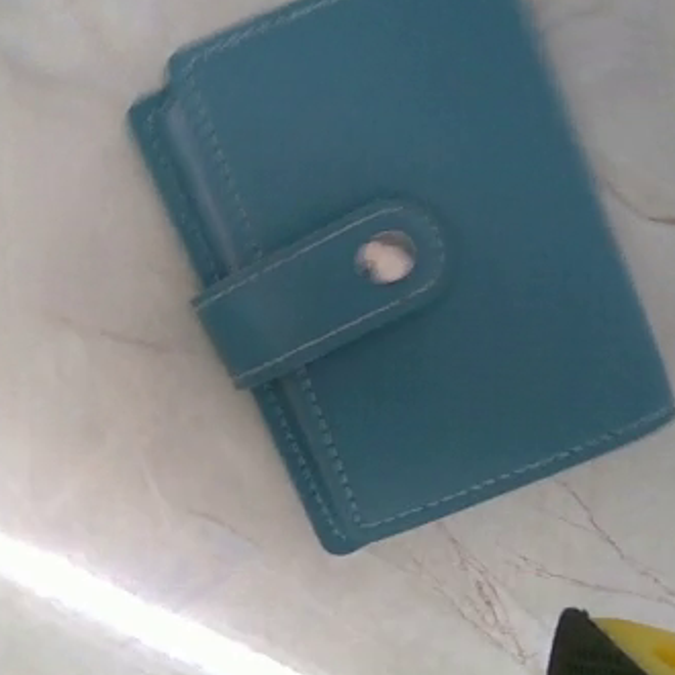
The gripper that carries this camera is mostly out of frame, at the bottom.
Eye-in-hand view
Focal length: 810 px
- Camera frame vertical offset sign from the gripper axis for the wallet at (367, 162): Up
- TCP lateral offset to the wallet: 0.8 inches right
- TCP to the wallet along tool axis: 3.5 inches
